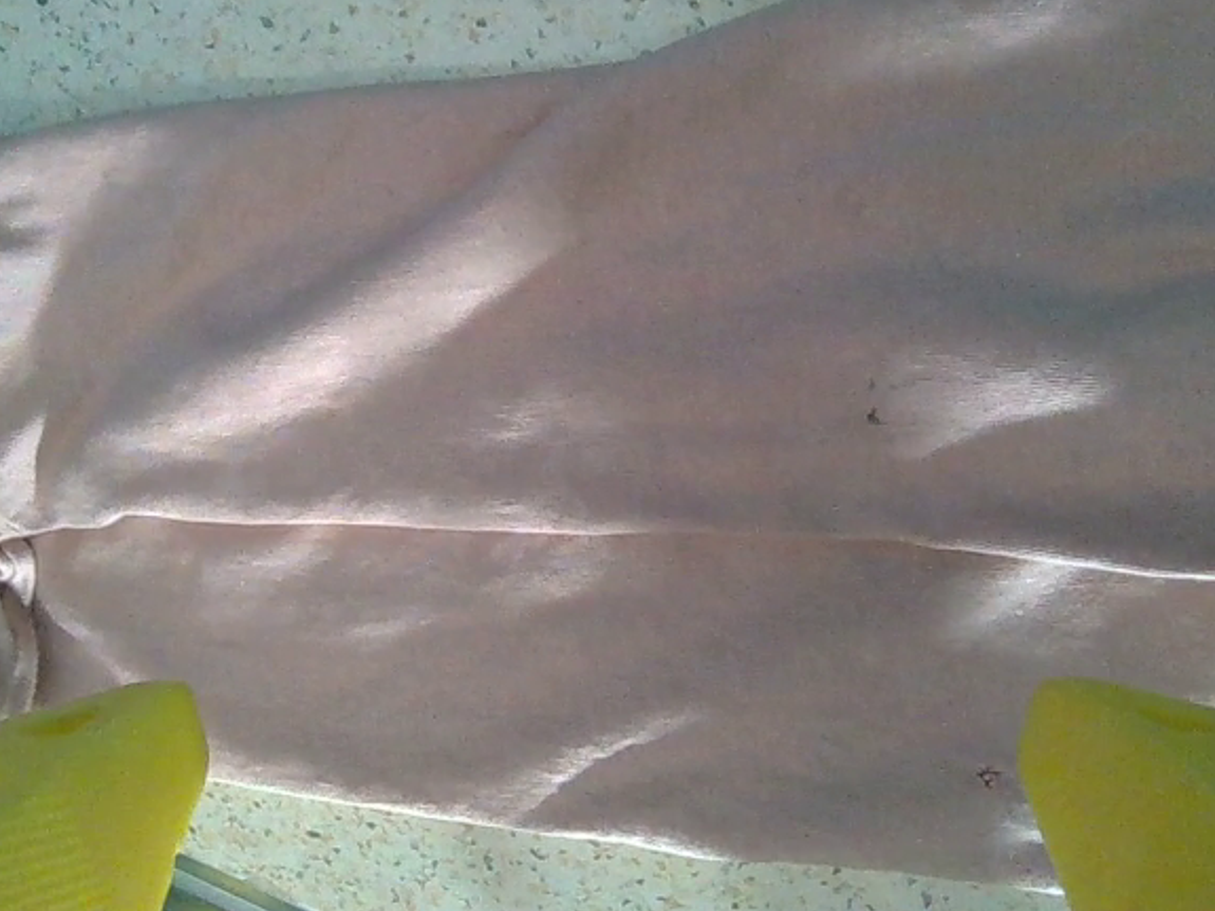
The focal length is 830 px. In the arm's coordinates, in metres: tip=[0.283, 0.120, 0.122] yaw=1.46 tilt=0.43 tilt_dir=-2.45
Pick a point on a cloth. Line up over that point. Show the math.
Cloth: at (647, 449)
Where the gripper would land: (754, 485)
Error right in the picture ≈ -0.027 m
Error up in the picture ≈ 0.007 m
Picture right, in the arm's axes = (cos(yaw), sin(yaw)) = (cos(1.46), sin(1.46)) = (0.111, 0.994)
Picture up, in the arm's axes = (-sin(yaw), cos(yaw)) = (-0.994, 0.111)
Move = error right · picture right + error up · picture up = -0.027 · (0.111, 0.994) + 0.007 · (-0.994, 0.111) = (-0.010, -0.026) m
Target = tip + move = (0.283, 0.120) + (-0.010, -0.026) = (0.273, 0.094) m
Distance to move = √((-0.010)² + (-0.026)²) = 0.028 m
Lined up before moving (within 0.02 m)? 0.028 ≥ 0.02, so no
